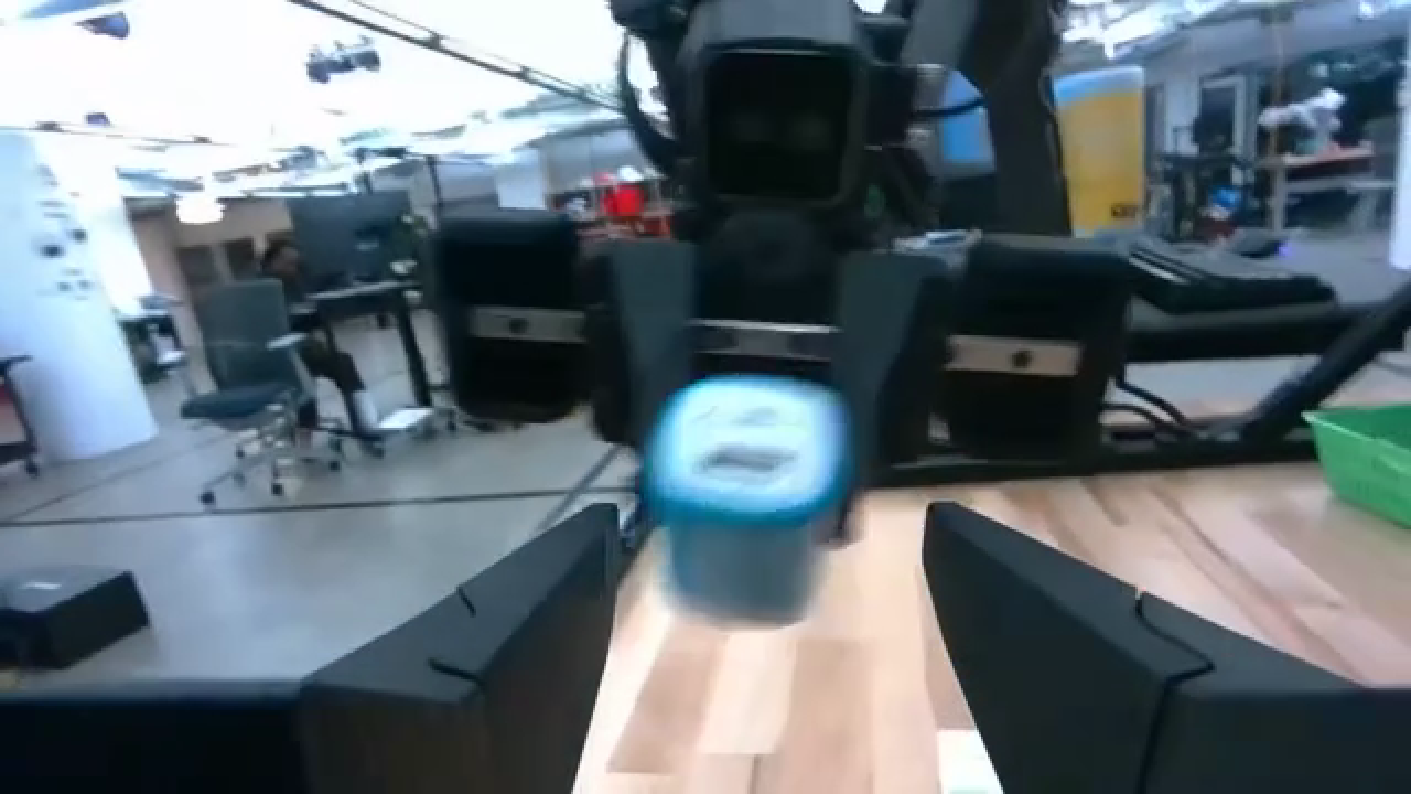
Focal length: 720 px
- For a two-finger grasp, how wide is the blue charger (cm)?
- 3.2 cm
